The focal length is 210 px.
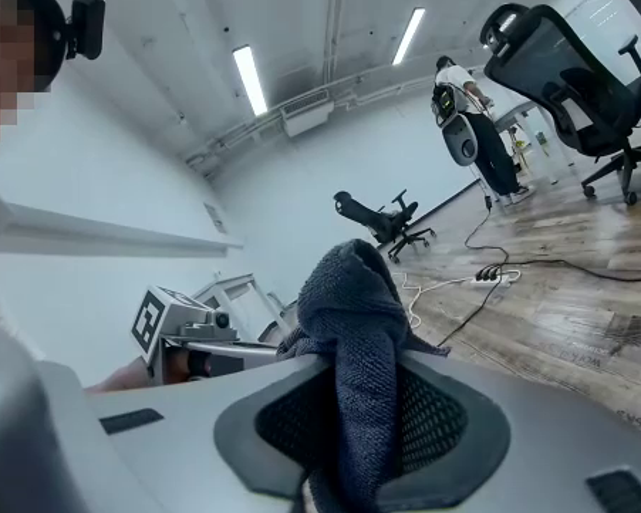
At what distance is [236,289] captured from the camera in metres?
1.732

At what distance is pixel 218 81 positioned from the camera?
92.48 inches

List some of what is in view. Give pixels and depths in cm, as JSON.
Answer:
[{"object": "cloth", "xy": [358, 313], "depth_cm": 8.7}]

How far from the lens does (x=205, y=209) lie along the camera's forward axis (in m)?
3.316

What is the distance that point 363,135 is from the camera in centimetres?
378.0

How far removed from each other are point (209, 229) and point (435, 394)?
353.3 centimetres

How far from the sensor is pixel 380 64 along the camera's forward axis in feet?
10.377

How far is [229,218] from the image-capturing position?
4018 millimetres

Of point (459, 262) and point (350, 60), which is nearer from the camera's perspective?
point (459, 262)

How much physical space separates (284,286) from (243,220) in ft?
4.699

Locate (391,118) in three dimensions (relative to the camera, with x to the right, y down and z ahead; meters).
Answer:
(1.352, -2.817, 3.722)

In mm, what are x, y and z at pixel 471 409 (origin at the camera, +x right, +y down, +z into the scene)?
(42, 46, 46)

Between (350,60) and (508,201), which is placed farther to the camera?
(350,60)

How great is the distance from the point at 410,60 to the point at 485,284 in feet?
15.493

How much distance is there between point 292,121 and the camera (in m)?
3.243

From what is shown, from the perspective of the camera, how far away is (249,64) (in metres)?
2.127

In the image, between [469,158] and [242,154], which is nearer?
[469,158]

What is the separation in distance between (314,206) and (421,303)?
3.085 m
